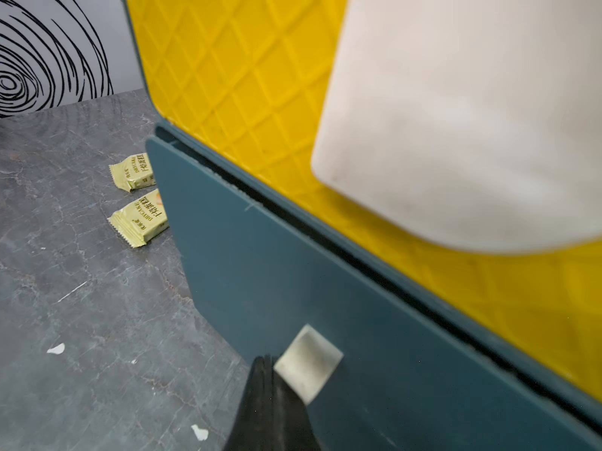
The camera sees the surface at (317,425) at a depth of 13.8 cm.
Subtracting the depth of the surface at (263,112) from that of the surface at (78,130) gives 25.6 cm.
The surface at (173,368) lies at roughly 17.0 cm from the camera.
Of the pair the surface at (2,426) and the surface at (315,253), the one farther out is the surface at (2,426).
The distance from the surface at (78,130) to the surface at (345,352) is 43.1 cm.
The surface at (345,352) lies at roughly 8.9 cm from the camera.
